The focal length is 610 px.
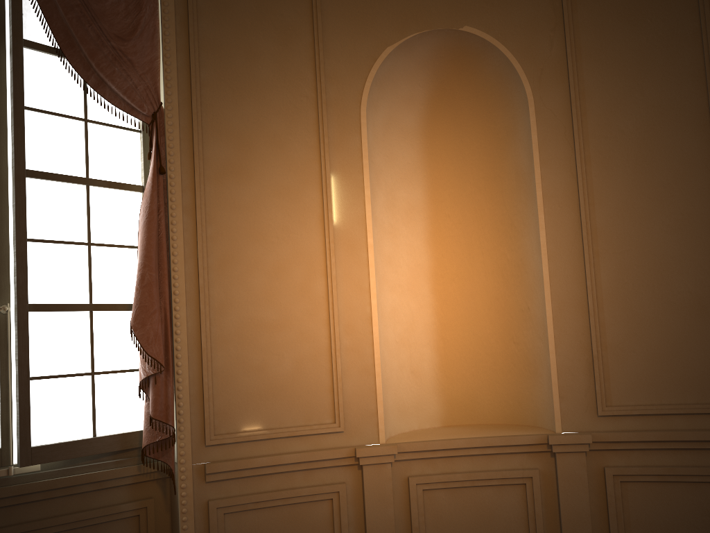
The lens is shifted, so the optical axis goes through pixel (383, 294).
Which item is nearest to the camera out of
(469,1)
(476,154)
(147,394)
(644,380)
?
(147,394)

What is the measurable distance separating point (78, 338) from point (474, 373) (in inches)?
85.9

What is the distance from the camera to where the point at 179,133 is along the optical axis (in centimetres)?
310

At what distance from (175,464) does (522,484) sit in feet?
5.89

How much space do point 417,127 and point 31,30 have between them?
6.88ft

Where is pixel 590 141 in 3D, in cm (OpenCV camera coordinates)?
(111, -82, 330)

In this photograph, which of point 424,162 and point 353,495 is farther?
point 424,162

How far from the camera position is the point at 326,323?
10.7 ft

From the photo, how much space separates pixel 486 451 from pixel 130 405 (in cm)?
184

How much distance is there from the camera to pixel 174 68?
10.2ft

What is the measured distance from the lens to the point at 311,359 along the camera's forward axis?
3.22 meters

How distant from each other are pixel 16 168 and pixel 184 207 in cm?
74

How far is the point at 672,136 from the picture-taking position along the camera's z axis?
10.4ft

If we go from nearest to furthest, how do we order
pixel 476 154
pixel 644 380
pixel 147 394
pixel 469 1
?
pixel 147 394 < pixel 644 380 < pixel 469 1 < pixel 476 154

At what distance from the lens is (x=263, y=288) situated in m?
3.18

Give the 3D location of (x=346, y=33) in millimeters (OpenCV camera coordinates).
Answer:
(-205, -1443, 3400)

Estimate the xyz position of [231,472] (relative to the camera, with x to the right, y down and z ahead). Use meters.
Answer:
(-0.75, 0.88, 3.03)

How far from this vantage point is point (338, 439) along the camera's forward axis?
10.5 ft

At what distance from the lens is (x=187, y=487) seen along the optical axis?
2964mm

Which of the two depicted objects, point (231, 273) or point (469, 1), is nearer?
point (231, 273)

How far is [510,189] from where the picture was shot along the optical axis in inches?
143

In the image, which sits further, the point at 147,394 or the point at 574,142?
the point at 574,142

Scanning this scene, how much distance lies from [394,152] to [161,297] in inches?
64.5
